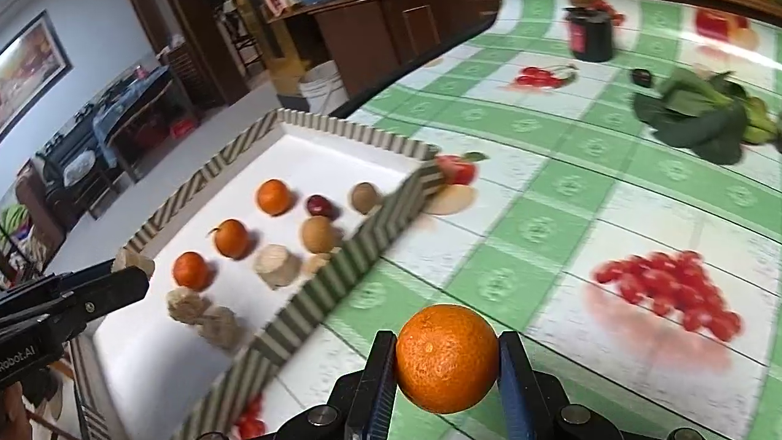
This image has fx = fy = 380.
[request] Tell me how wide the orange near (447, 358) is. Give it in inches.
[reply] ~1.2 in
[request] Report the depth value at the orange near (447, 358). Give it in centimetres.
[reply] ~10.2 cm
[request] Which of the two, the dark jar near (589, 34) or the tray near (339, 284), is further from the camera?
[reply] the dark jar
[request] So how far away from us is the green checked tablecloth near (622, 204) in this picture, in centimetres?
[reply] ~23.8 cm
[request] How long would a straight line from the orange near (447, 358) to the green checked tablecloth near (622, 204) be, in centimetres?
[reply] ~19.4 cm
